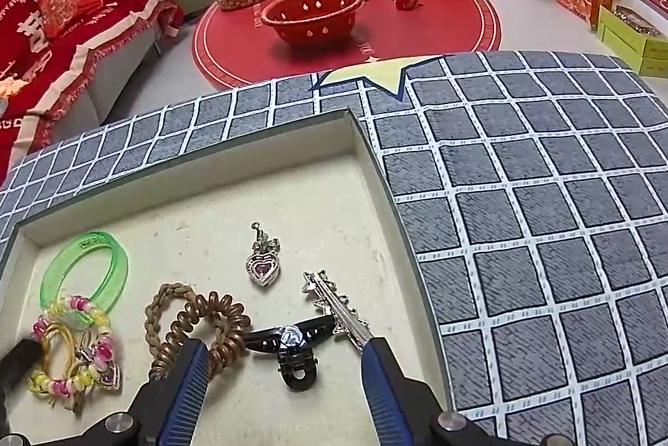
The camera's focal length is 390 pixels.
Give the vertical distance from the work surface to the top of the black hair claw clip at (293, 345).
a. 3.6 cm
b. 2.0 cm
b. 2.0 cm
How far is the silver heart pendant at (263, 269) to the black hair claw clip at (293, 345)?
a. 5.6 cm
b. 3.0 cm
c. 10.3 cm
a. 5.6 cm
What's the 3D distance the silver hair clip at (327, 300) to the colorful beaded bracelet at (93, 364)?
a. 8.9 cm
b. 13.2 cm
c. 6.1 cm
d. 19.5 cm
b. 13.2 cm
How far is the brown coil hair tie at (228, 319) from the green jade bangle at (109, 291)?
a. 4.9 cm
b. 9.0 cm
b. 9.0 cm
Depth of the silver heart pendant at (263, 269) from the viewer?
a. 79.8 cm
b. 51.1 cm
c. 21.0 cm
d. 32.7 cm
c. 21.0 cm
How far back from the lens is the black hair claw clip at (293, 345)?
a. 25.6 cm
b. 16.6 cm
b. 16.6 cm
